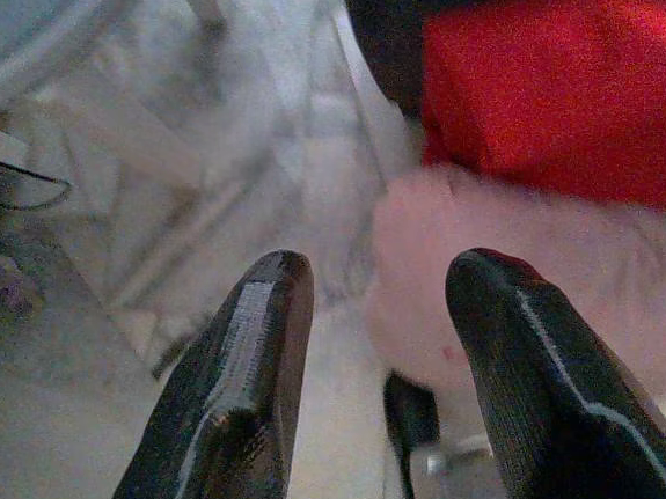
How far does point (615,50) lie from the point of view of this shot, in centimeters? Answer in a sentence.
Point (615,50) sits 26.6 cm from the camera.

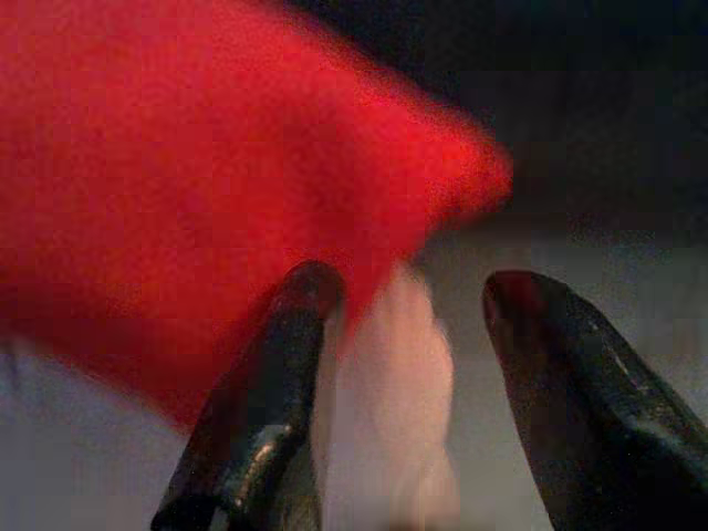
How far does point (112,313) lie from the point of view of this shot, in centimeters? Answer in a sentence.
Point (112,313) sits 9.2 cm from the camera.

